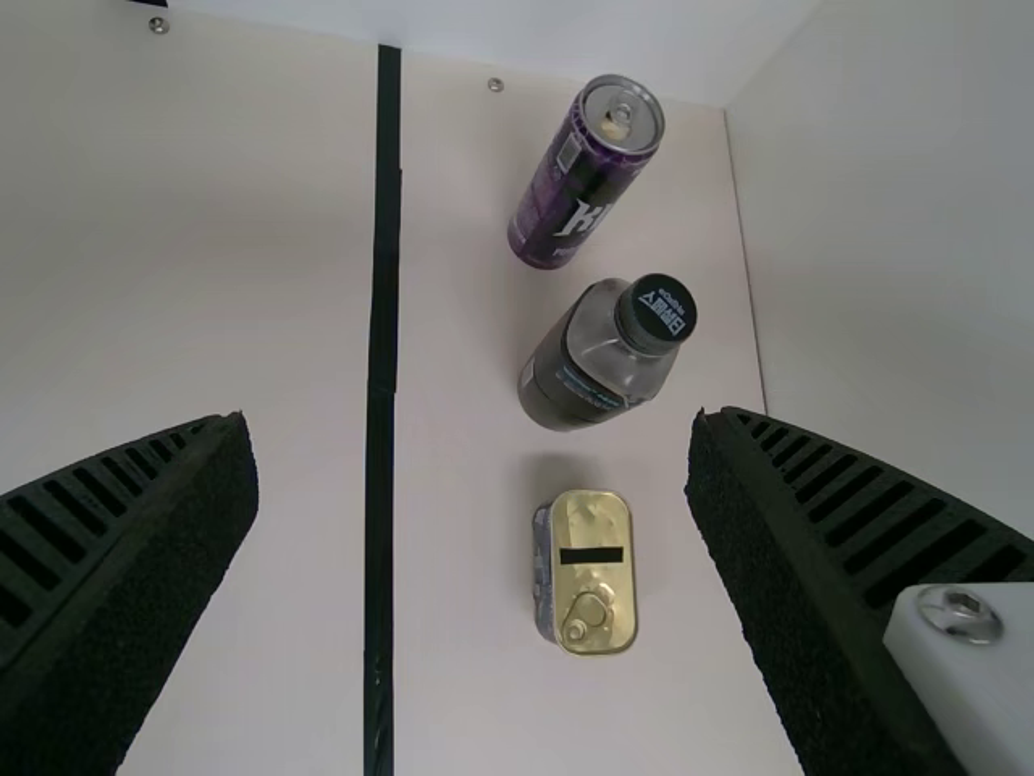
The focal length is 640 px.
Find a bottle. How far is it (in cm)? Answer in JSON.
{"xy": [605, 359], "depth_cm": 34.8}
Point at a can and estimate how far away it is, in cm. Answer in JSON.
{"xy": [608, 136], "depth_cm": 36.4}
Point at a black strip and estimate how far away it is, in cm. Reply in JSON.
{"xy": [382, 367], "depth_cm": 44.3}
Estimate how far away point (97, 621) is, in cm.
6.5
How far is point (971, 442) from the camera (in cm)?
36.1
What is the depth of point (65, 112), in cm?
42.8
